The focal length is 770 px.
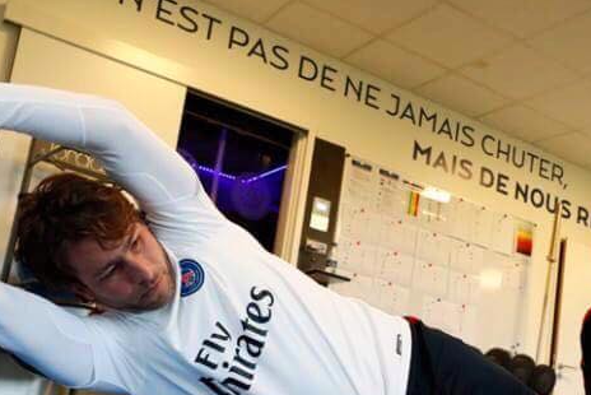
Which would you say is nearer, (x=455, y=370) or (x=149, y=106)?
(x=455, y=370)

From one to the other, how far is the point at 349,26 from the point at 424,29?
46 centimetres

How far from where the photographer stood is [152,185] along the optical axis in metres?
1.64

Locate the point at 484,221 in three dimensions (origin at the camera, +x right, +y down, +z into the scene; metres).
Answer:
(1.41, 0.18, 5.76)

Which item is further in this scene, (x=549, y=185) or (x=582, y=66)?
(x=549, y=185)

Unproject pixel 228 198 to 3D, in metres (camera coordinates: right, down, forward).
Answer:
(-0.45, 0.01, 5.21)

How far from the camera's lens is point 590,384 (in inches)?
102

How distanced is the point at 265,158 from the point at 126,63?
4.51 feet

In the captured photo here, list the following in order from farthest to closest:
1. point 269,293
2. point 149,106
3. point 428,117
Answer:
1. point 428,117
2. point 149,106
3. point 269,293

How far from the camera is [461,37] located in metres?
4.69

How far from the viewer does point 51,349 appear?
1597mm

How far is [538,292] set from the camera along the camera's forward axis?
5.97 m

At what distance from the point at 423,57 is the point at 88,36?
2.09 metres

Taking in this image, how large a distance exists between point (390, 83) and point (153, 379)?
159 inches

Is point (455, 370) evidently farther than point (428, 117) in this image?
No

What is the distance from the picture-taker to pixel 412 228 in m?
5.36

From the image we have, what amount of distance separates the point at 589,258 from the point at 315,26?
312 centimetres

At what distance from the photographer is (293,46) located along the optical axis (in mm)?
5077

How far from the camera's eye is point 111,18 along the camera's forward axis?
14.4 feet

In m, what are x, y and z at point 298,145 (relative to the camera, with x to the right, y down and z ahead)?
(0.02, -0.33, 5.01)

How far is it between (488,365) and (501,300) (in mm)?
3769

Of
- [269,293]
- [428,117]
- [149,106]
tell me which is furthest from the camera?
[428,117]

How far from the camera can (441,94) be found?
5521mm
